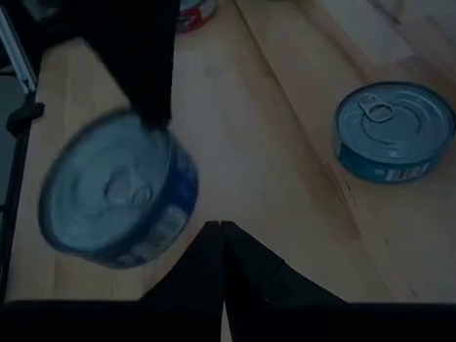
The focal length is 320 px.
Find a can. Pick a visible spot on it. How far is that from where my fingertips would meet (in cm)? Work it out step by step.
Where the fingertips would meet: at (220, 231), depth: about 10.9 cm
Can: at (119, 194), depth: about 14.5 cm
Forward = object depth - fingertip depth = 14.5 - 10.9 = 3.6 cm
Right of the fingertips: about -4.3 cm
Down from the fingertips: about -1.0 cm
Distance = sqrt(forward^2 + right^2 + down^2) = sqrt(3.6^2 + (-4.3)^2 + (-1.0)^2) = 5.7 cm
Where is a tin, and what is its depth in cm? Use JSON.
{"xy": [197, 15], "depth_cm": 44.2}
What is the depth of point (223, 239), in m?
0.086
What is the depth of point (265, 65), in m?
0.374
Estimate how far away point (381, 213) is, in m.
0.250
